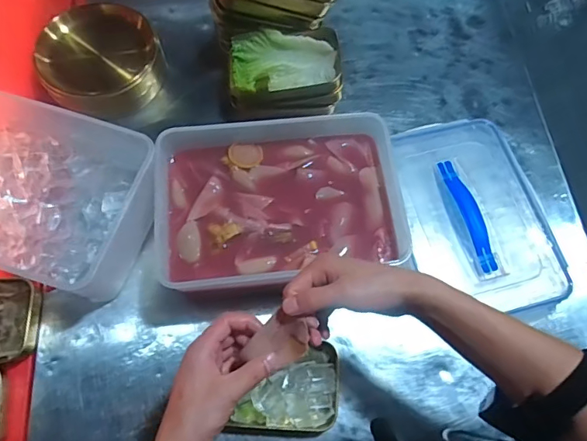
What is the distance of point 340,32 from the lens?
84.0 cm

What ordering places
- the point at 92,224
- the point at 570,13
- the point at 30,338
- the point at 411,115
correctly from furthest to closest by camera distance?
the point at 570,13 → the point at 411,115 → the point at 92,224 → the point at 30,338

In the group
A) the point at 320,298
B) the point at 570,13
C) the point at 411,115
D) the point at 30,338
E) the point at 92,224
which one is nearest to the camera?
the point at 320,298

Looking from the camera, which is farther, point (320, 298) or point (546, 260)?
point (546, 260)

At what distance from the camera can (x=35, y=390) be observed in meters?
0.595

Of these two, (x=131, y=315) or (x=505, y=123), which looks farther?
(x=505, y=123)

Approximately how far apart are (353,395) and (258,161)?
0.341 m

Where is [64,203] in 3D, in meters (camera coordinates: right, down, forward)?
(-0.340, -0.025, 0.676)

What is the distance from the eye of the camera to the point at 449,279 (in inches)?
25.85

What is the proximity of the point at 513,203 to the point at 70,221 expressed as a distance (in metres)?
0.663

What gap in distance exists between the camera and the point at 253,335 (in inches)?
17.12

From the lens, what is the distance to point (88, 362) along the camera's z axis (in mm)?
612

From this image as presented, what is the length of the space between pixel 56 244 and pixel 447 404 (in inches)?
22.73

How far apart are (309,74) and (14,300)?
532mm

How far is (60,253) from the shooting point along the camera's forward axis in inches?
25.11

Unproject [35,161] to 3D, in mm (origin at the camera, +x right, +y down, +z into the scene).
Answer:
(-386, -87, 679)

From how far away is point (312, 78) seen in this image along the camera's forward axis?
71.8cm

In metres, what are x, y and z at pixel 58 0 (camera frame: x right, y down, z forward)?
(-0.454, -0.425, 0.878)

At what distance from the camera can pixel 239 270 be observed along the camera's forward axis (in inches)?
22.68

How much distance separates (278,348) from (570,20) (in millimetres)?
2485

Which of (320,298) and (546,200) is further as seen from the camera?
(546,200)

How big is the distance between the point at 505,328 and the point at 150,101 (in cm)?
66.9

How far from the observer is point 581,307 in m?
0.654
